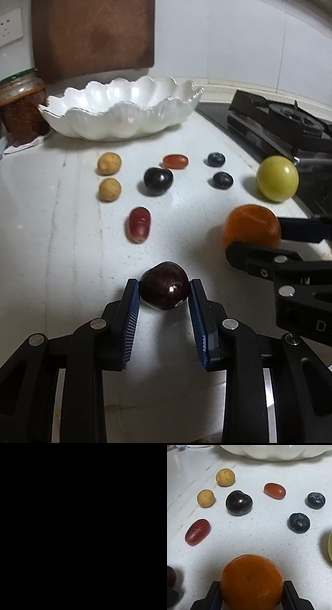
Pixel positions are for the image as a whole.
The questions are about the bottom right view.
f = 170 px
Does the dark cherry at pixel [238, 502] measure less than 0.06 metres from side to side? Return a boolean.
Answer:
true
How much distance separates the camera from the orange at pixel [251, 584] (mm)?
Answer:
100 millimetres
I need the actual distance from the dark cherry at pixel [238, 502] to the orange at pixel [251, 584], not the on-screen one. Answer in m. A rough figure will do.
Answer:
0.10 metres
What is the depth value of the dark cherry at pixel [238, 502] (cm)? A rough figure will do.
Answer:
18 centimetres
